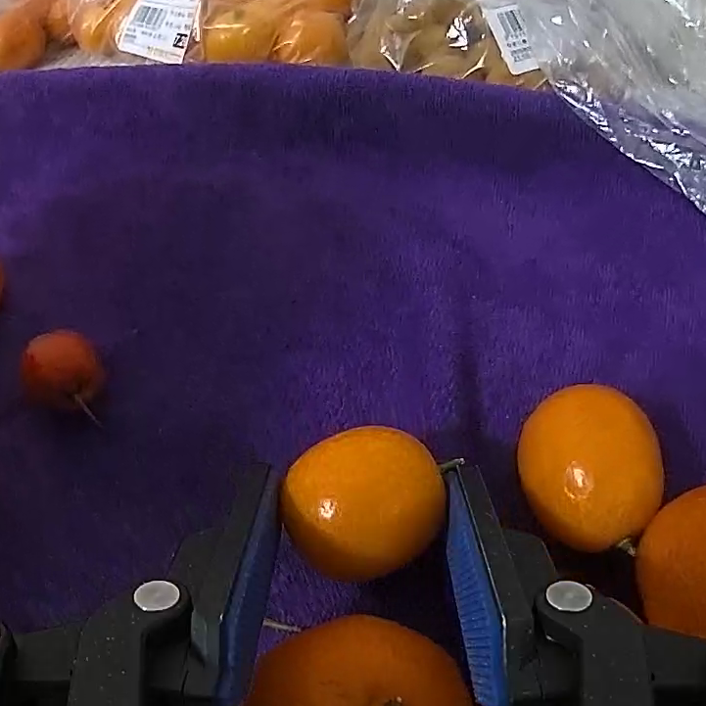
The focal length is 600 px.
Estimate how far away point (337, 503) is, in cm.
10.7
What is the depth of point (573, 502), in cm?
11.2
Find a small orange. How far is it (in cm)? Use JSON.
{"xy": [363, 501], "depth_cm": 10.6}
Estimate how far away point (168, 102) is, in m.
0.207
